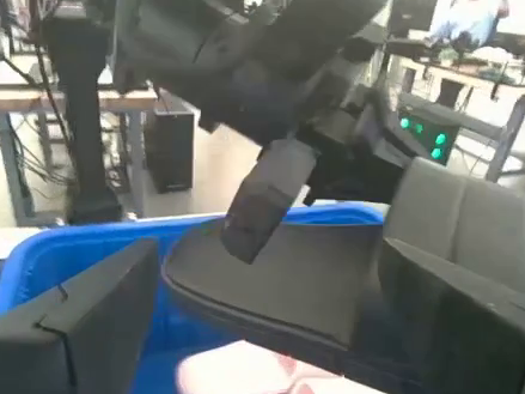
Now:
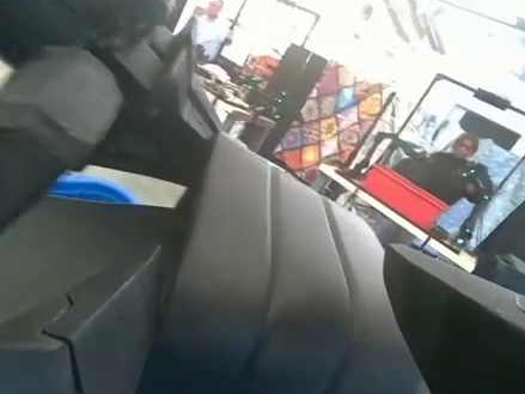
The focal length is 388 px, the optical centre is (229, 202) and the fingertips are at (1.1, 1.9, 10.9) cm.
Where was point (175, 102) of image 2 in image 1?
[366, 147]
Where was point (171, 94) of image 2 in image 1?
[361, 142]
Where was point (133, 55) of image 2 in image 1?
[329, 123]
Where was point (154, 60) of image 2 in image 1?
[347, 120]
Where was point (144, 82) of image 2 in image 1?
[339, 140]
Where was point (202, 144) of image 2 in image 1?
[399, 171]
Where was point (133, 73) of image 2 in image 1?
[330, 136]
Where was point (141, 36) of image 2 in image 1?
[333, 109]
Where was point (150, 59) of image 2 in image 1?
[342, 121]
